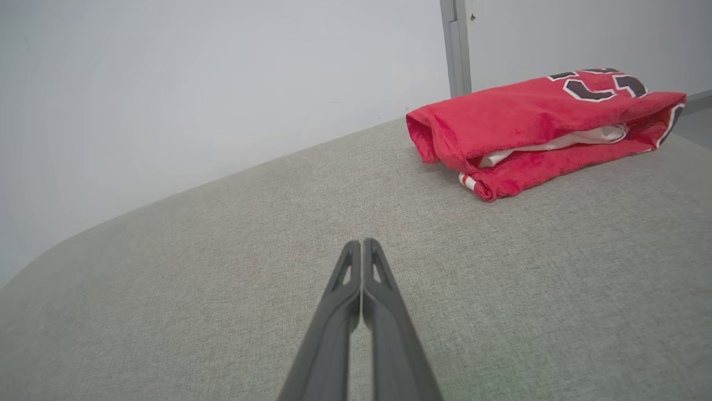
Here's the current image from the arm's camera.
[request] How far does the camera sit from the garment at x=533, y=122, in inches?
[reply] Approx. 9 in
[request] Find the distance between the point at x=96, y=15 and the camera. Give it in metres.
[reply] Approx. 0.48 m
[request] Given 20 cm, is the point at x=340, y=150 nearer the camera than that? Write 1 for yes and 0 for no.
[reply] 0
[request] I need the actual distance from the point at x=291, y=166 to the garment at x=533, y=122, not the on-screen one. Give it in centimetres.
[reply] Approx. 31 cm
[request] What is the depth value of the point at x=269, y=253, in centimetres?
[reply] Approx. 27 cm
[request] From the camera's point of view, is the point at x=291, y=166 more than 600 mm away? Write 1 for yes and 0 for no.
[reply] 0
